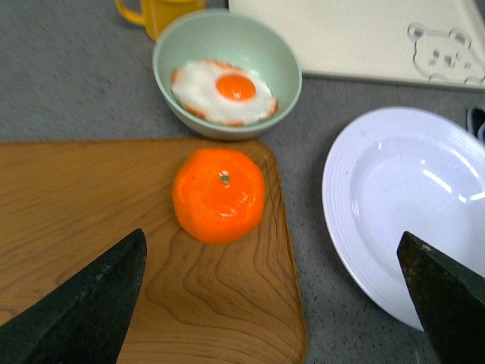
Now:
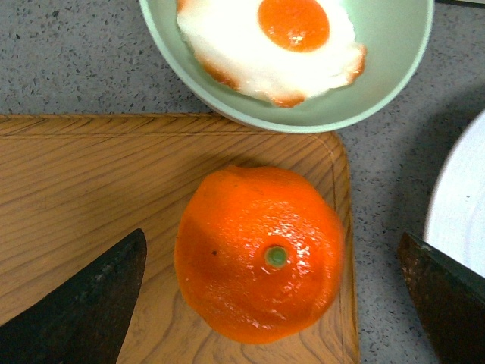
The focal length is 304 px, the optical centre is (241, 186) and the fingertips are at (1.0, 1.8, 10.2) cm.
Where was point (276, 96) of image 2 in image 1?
[227, 122]
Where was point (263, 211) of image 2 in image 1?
[218, 161]
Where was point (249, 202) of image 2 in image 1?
[211, 157]
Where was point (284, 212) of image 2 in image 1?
[230, 162]
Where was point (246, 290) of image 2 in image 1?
[210, 195]
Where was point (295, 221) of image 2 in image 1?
[236, 166]
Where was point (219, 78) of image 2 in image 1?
[195, 114]
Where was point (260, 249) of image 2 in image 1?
[217, 176]
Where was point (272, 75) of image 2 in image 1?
[224, 112]
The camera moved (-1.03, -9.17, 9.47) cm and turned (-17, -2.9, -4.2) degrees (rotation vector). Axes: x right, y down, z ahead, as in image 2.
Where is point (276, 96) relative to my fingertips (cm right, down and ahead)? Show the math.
Same point in image 1: (227, 122)
Lens distortion: small
With the camera's turn undone = (227, 122) rotated by (17, 2.9, 4.2) degrees = (251, 18)
Parallax in y = 18 - 96 = -78 px
Pixels from centre = 18 - 186 = -168 px
Depth = (focal length * move down - pixels from centre * move ahead) / parallax = (304 * (-9.17) - (-168) * 9.47) / (-78) = (-2787.68 - (-1590.96)) / (-78) = -1196.72 / (-78) = 15.3 cm
Right of the camera = (x - centre x) * depth / focal length = (276 - 241) * 15.3 / 304 = 1.8 cm
Down from the camera = (y - centre y) * depth / focal length = (96 - 186) * 15.3 / 304 = -4.5 cm
Offset = (right, down, depth) - fingertips = (1.8, -4.5, 15.3) - (1.0, 1.8, 10.2) = (0.8, -6.3, 5.1) cm
Between the fingers? no
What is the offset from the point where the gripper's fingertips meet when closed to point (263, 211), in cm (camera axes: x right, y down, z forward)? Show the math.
Same point in image 1: (218, 161)
Lens distortion: small
With the camera's turn undone = (218, 161) rotated by (17, 2.9, 4.2) degrees = (238, 64)
Parallax in y = 64 - 211 = -147 px
Pixels from centre = 64 - 186 = -122 px
Depth = (focal length * move down - pixels from centre * move ahead) / parallax = (304 * (-9.17) - (-122) * 9.47) / (-147) = (-2787.68 - (-1155.34)) / (-147) = -1632.34 / (-147) = 11.1 cm
Right of the camera = (x - centre x) * depth / focal length = (263 - 241) * 11.1 / 304 = 0.8 cm
Down from the camera = (y - centre y) * depth / focal length = (211 - 186) * 11.1 / 304 = 0.9 cm
Offset = (right, down, depth) - fingertips = (0.8, 0.9, 11.1) - (1.0, 1.8, 10.2) = (-0.2, -0.9, 0.9) cm
Between the fingers? maybe
